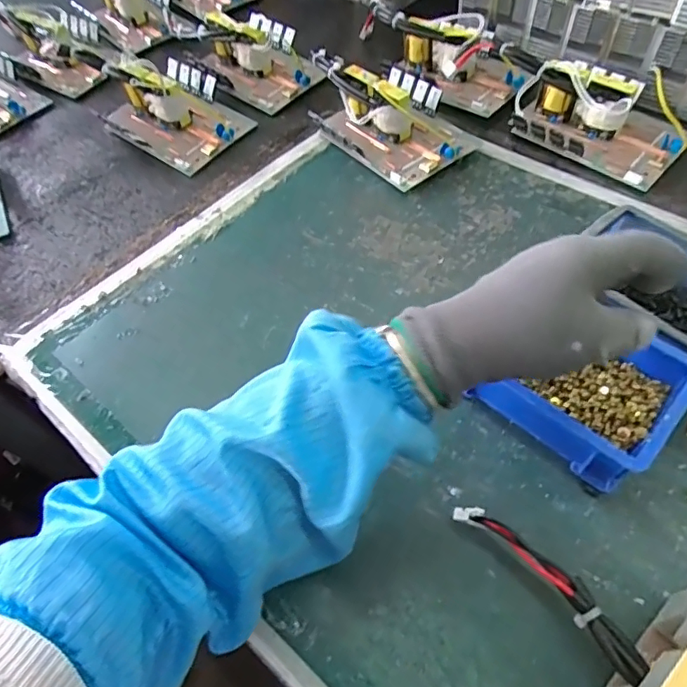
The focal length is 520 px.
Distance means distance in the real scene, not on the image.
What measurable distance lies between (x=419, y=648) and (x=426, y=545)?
59 millimetres

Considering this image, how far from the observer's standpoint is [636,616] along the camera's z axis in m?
0.311

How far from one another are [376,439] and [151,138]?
54.4 cm

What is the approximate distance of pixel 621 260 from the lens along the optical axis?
0.272m

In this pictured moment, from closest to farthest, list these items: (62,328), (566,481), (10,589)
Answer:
(10,589), (566,481), (62,328)

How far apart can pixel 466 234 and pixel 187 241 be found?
27.8 centimetres

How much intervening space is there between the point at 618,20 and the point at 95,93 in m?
0.663

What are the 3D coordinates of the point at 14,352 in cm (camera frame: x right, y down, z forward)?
(-29.0, 0.8, 45.5)

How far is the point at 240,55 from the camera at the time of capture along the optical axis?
2.238 feet

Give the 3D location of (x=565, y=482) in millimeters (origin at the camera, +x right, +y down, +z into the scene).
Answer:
(154, 96, 358)

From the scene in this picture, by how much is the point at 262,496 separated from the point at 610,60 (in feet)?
2.023

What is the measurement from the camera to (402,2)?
774 mm

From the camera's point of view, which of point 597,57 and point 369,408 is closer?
point 369,408

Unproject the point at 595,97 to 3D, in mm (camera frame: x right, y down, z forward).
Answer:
(253, -247, 519)

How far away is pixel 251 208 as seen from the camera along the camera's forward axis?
0.547m

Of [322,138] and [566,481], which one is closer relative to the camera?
[566,481]

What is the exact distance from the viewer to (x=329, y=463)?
26.1cm

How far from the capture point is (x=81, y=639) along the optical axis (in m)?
0.205

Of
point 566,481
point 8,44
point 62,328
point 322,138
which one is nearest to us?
point 566,481

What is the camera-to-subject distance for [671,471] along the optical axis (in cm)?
35.5

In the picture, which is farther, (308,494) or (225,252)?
(225,252)

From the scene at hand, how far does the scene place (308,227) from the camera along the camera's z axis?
0.519 meters

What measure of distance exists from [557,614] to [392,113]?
47.7 centimetres
